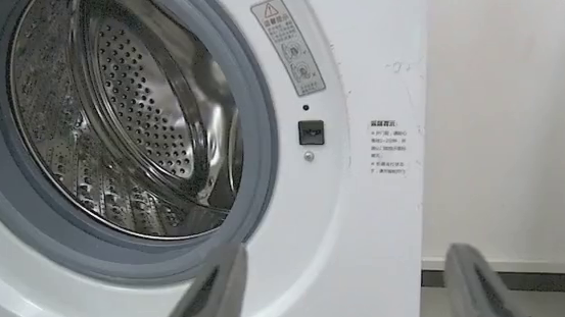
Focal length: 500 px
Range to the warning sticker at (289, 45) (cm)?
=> about 42.5 cm
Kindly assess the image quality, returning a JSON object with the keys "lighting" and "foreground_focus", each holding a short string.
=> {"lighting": "bright", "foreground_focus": "blurred"}
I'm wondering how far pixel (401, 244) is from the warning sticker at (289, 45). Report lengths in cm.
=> about 19.4 cm
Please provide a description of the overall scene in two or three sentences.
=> The photograph shows the front of a white front-loading washing machine with its perforated metal drum exposed. A grey ring surrounds the opening, and a label and printed text appear on the white panel to its right. Two blurred gripper fingers extend into the lower part of the view, and a pale wall is visible on the right.
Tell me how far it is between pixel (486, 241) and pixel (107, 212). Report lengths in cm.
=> about 67.7 cm
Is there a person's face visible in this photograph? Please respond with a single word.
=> No
